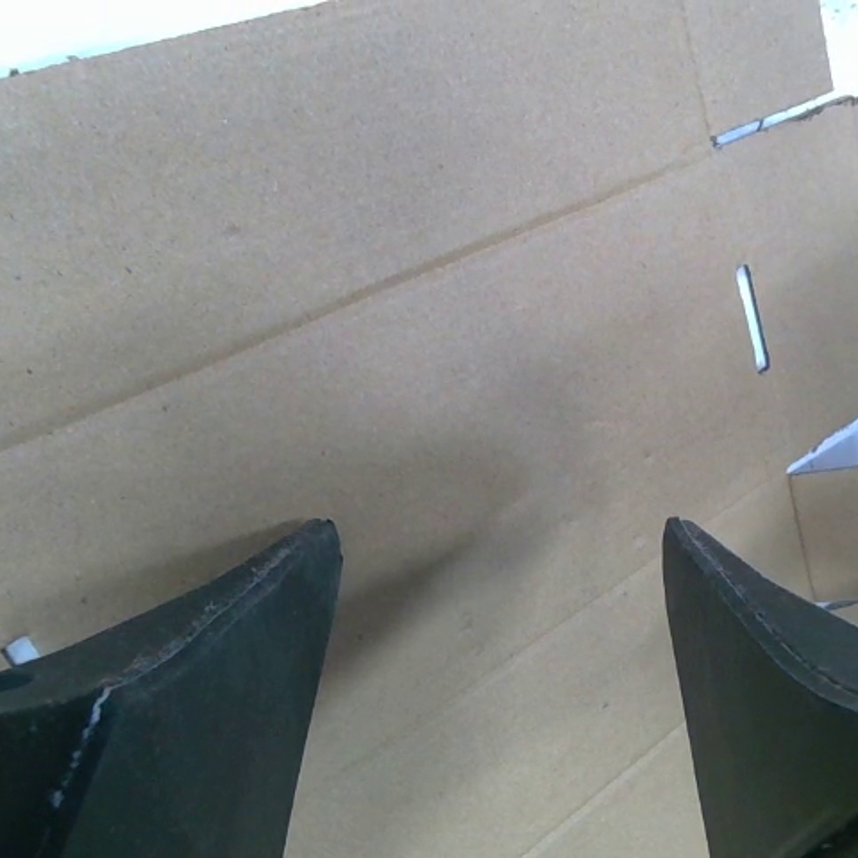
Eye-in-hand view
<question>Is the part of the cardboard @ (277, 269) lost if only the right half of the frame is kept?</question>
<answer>Yes</answer>
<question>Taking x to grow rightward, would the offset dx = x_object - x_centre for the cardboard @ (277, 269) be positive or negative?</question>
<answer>Negative</answer>
